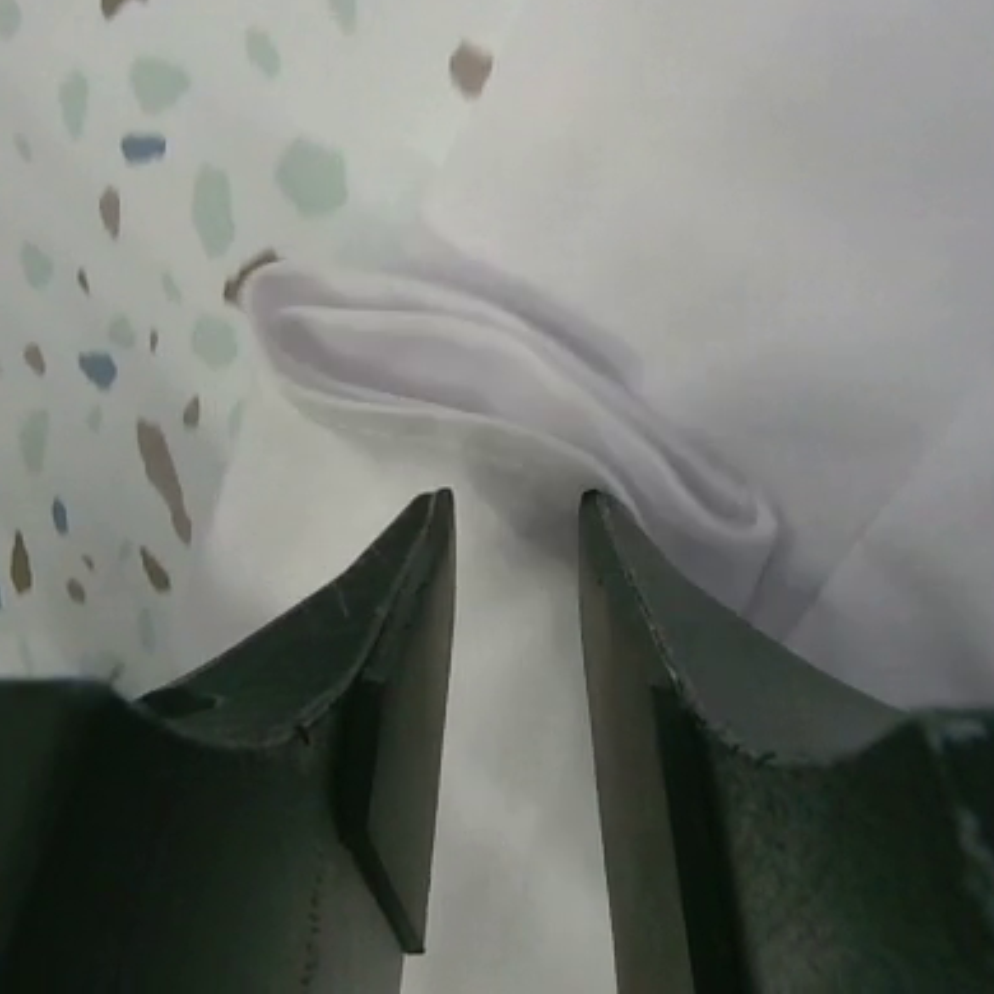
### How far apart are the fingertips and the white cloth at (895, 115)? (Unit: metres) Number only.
0.076

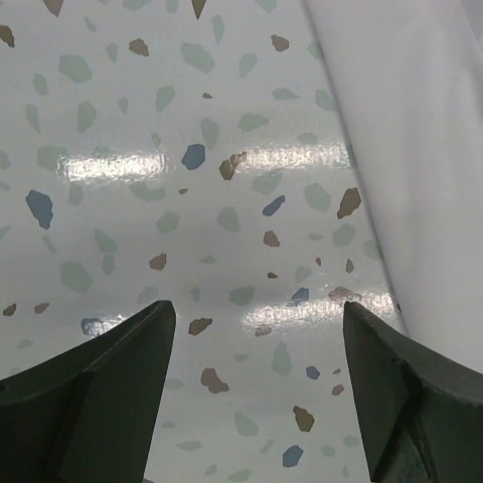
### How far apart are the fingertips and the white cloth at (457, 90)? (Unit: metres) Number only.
0.193

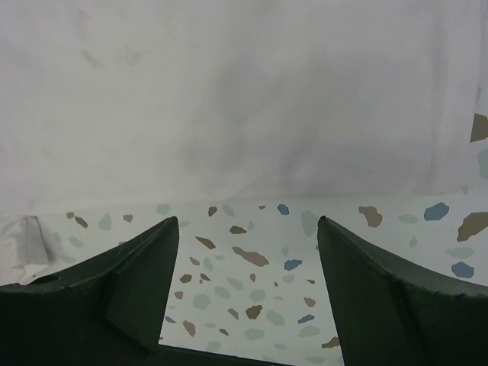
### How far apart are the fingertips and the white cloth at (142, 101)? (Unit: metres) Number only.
0.126

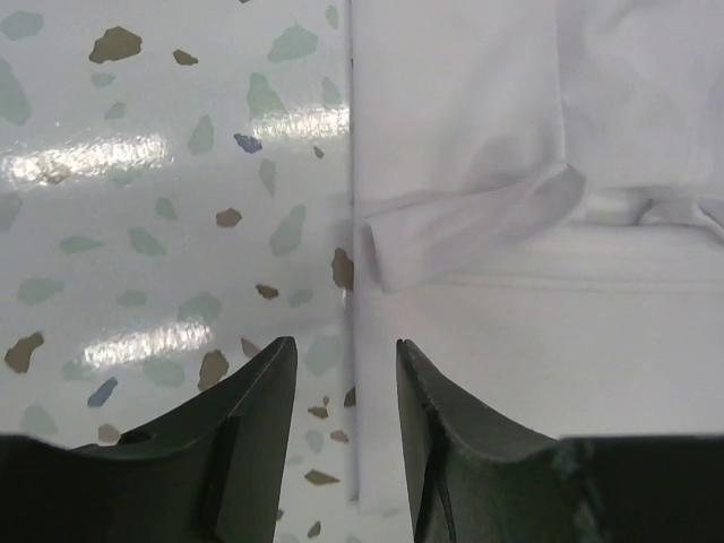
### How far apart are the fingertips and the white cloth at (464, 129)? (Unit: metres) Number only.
0.114

